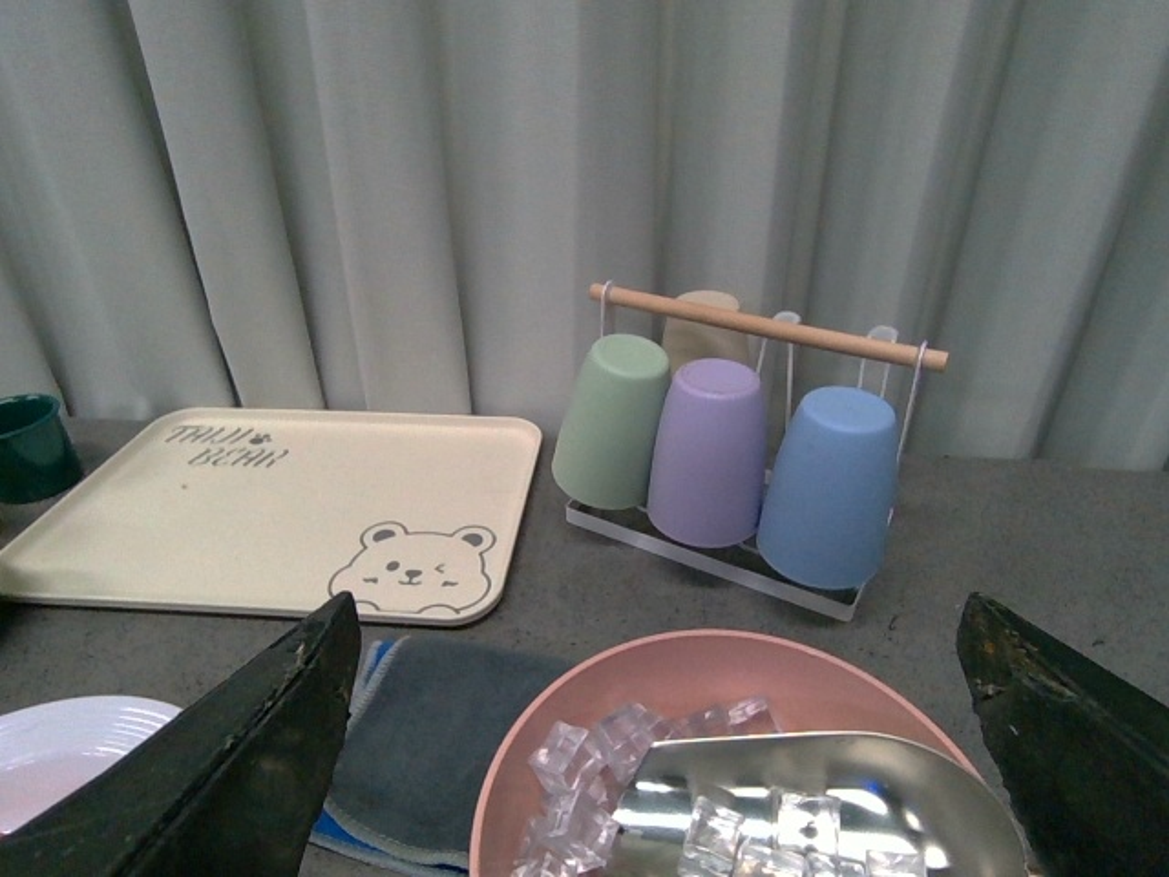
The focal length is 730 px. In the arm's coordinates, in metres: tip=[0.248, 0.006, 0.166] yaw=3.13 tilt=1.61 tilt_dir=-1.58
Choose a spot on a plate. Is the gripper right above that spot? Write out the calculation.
Plate: at (59, 744)
Where the gripper would land: below the image
Gap right in the image ≈ -0.297 m
Gap up in the image ≈ 0.186 m
Image right, in the arm's axes = (cos(yaw), sin(yaw)) = (cos(3.13), sin(3.13)) = (-1.000, 0.012)
Image up, in the arm's axes = (-sin(yaw), cos(yaw)) = (-0.012, -1.000)
Move = gap right * image right + gap up * image up = -0.297 * (-1.000, 0.012) + 0.186 * (-0.012, -1.000) = (0.295, -0.190) m
Target = tip + move = (0.248, 0.006) + (0.295, -0.190) = (0.543, -0.184) m
Distance to move = sqrt(0.295^2 + (-0.190)^2) = 0.351 m
Lined up (within 0.02 m)? 0.351 >= 0.02, so no
